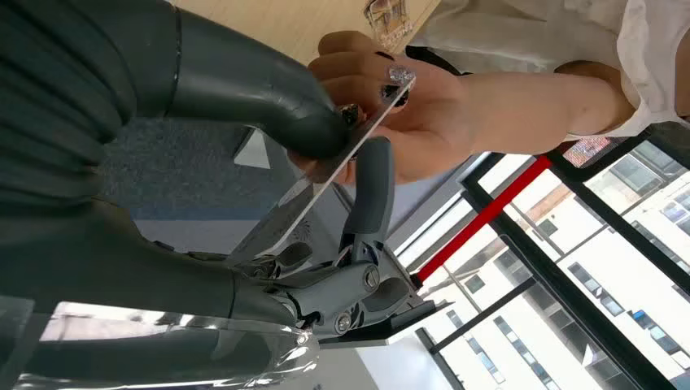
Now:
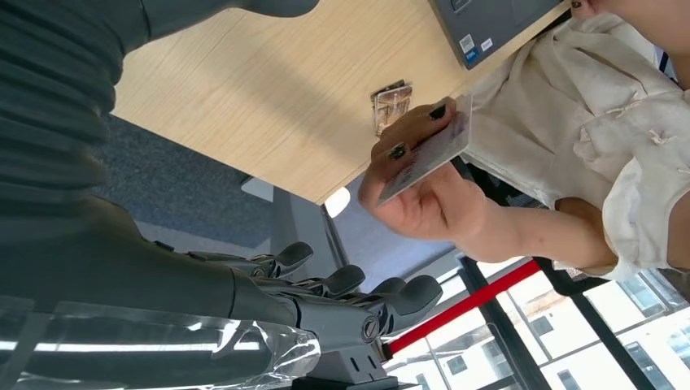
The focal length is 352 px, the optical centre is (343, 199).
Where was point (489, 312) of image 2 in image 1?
[499, 225]
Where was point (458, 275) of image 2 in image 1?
[462, 197]
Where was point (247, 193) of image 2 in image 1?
[241, 165]
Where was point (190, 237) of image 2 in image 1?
[196, 224]
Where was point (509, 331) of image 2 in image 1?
[521, 238]
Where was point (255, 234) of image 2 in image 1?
[259, 204]
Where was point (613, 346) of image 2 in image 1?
[621, 226]
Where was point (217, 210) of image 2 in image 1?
[216, 189]
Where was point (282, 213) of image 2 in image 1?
[282, 175]
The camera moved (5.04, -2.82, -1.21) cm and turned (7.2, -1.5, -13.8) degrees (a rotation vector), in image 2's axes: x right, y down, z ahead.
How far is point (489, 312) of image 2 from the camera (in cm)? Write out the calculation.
Same point in image 1: (499, 225)
Lens distortion: small
With the camera's turn undone = (499, 225) rotated by (-7.2, 1.5, 13.8) degrees = (497, 310)
Parallax in x = 497 - 489 = 8 px, too small to triangulate
Depth by eye ~ 313.1 cm
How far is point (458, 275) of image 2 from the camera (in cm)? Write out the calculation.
Same point in image 1: (462, 197)
Lens distortion: small
With the camera's turn undone = (462, 197) rotated by (-7.2, 1.5, 13.8) degrees = (465, 272)
Parallax in x = 465 - 458 = 7 px, too small to triangulate
Depth by eye ~ 346.7 cm
